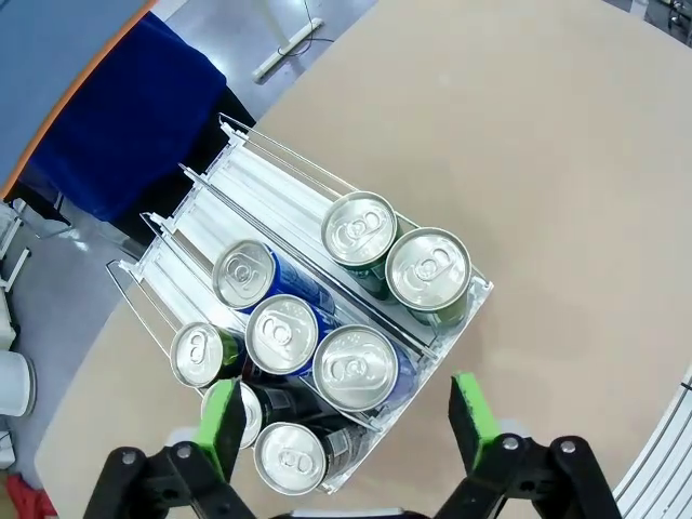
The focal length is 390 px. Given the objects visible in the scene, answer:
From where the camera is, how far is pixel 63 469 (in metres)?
0.433

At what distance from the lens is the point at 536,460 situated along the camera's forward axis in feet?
0.321

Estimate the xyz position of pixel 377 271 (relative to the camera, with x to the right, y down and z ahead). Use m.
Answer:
(0.020, 0.006, 0.258)

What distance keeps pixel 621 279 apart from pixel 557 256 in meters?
0.072

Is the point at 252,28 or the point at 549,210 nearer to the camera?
the point at 549,210

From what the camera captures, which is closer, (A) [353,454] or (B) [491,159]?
(A) [353,454]

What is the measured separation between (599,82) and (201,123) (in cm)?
59.1

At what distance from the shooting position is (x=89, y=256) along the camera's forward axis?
1.780m

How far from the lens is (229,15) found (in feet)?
7.157

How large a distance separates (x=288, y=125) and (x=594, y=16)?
0.483 m

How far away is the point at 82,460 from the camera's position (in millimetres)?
428

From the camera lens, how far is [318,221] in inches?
16.51

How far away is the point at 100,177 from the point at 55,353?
1.767 meters

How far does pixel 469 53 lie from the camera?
43.9cm

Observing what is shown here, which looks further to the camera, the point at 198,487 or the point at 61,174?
the point at 61,174

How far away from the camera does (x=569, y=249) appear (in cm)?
33.9

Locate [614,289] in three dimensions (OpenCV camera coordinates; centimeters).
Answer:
(25.8, 2.6, 31.4)

